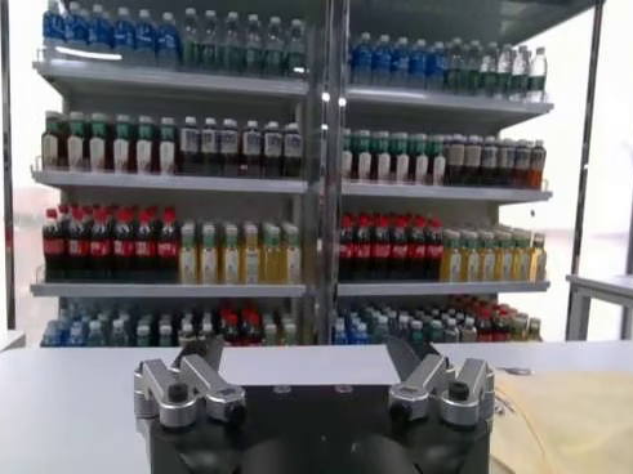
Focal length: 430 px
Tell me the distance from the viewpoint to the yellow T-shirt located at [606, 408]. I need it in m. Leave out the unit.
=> 0.512
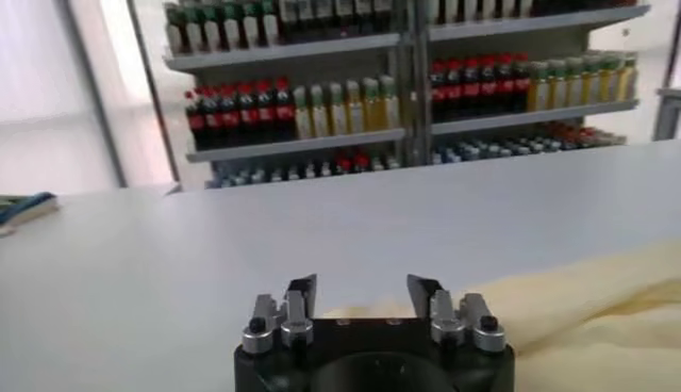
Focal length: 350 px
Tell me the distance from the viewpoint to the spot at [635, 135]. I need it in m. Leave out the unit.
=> 2.013
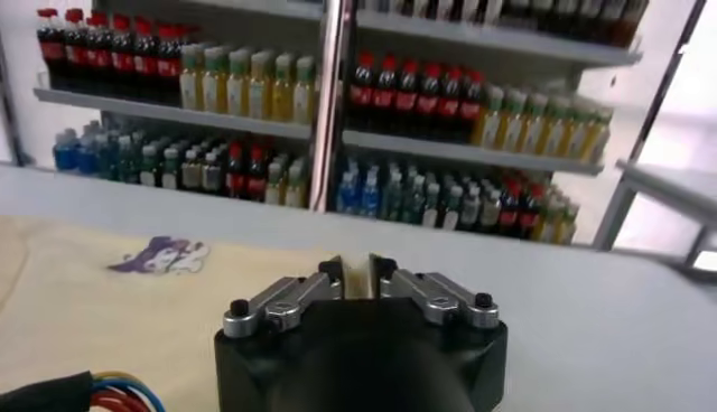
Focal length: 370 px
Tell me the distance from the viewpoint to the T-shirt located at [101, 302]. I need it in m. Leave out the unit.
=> 0.260
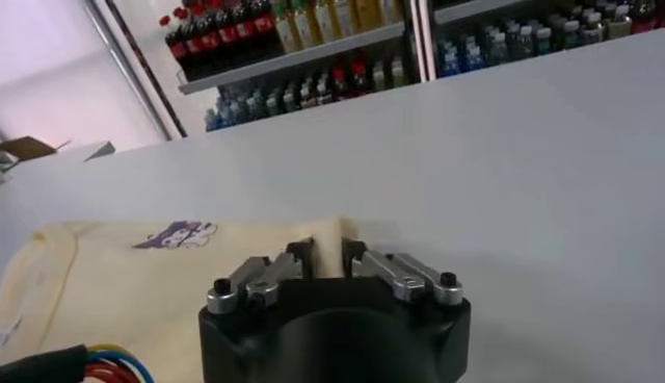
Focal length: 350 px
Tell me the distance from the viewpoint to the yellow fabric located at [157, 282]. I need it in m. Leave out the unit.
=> 0.281
